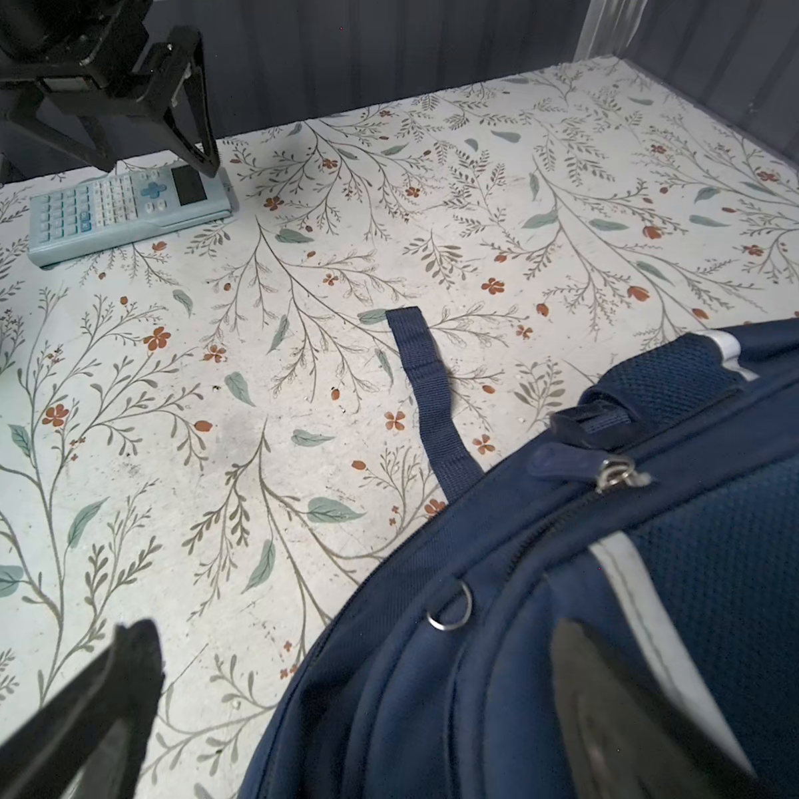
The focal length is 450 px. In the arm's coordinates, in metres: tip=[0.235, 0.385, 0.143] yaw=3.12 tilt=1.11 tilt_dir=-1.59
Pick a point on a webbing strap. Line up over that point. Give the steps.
Webbing strap: pixel (425, 387)
Spot straight below the gripper: (356, 668)
Gap right in the picture ≈ 0.042 m
Gap up in the picture ≈ 0.150 m
Picture right, in the arm's axes = (cos(yaw), sin(yaw)) = (cos(3.12), sin(3.12)) = (-1.000, 0.022)
Picture up, in the arm's axes = (-sin(yaw), cos(yaw)) = (-0.022, -1.000)
Move = gap right × picture right + gap up × picture up = 0.042 × (-1.000, 0.022) + 0.150 × (-0.022, -1.000) = (-0.045, -0.149) m
New position = tip + move = (0.235, 0.385) + (-0.045, -0.149) = (0.190, 0.236) m
Length of the move = √((-0.045)² + (-0.149)²) = 0.156 m
Lined up before the move (within 0.02 m)? 0.156 ≥ 0.02, so no
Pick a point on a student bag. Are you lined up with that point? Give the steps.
Student bag: pixel (782, 553)
Spot straight below the gripper: (356, 668)
Gap right in the picture ≈ 0.107 m
Gap up in the picture ≈ 0.020 m
Picture right, in the arm's axes = (cos(yaw), sin(yaw)) = (cos(3.12), sin(3.12)) = (-1.000, 0.022)
Picture up, in the arm's axes = (-sin(yaw), cos(yaw)) = (-0.022, -1.000)
Move = gap right × picture right + gap up × picture up = 0.107 × (-1.000, 0.022) + 0.020 × (-0.022, -1.000) = (-0.107, -0.018) m
New position = tip + move = (0.235, 0.385) + (-0.107, -0.018) = (0.128, 0.367) m
Length of the move = √((-0.107)² + (-0.018)²) = 0.109 m
Lined up (within 0.02 m)? 0.109 ≥ 0.02, so no
